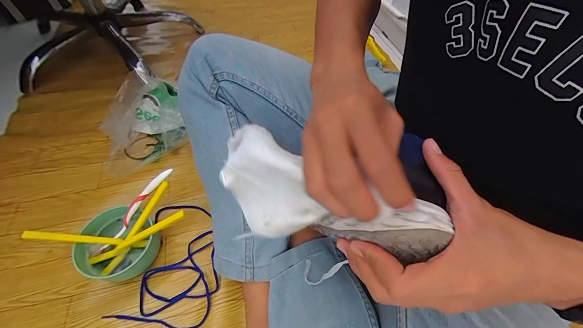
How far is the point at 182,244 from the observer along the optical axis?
17.58 inches

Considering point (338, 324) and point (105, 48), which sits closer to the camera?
point (338, 324)

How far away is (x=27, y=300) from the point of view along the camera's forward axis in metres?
0.391

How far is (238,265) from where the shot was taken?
354mm

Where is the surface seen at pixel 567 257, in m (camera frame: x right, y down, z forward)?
(0.182, 0.061, 0.170)

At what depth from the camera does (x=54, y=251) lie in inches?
16.94

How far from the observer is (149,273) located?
16.17 inches

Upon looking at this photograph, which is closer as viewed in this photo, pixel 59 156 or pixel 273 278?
pixel 273 278

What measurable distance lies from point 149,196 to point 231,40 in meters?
0.273

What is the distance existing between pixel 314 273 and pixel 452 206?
20.1cm

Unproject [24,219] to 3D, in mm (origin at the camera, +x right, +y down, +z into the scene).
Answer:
(-477, 100, 460)

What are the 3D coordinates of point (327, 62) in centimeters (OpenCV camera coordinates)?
(3.5, -9.8, 24.8)

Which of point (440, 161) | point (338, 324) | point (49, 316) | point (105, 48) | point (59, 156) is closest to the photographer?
point (440, 161)

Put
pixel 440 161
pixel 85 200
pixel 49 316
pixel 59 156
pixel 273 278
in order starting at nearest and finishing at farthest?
pixel 440 161, pixel 273 278, pixel 49 316, pixel 85 200, pixel 59 156

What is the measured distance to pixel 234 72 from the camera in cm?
34.8

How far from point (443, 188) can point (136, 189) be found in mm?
514

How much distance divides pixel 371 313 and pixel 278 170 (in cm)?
20.1

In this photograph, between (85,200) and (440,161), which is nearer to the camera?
(440,161)

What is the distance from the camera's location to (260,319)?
1.099ft

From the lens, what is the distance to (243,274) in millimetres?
351

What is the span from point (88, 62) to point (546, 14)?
2.906 ft

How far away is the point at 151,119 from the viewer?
22.47 inches

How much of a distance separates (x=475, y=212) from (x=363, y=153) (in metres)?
0.098
